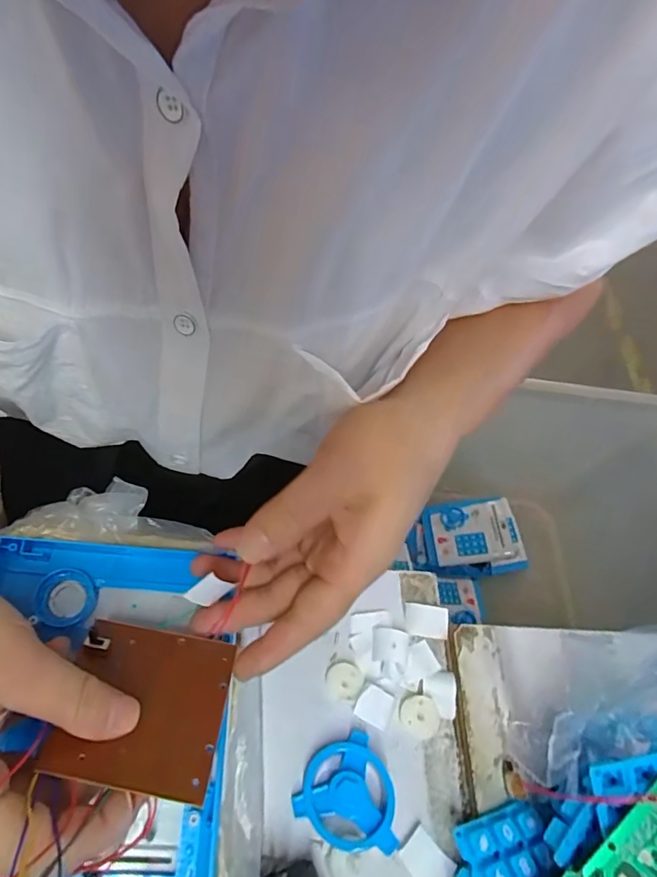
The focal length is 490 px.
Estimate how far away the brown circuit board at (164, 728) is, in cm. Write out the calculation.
Edge pixels: (40, 746), (209, 782)
Real span ~ 7.7 cm
Span in the image = sqrt((209 - 40)**2 + (782 - 746)**2) = 173 px
Depth = focal length * real span / span in the image = 490 * 7.7 / 173 = 21.8 cm
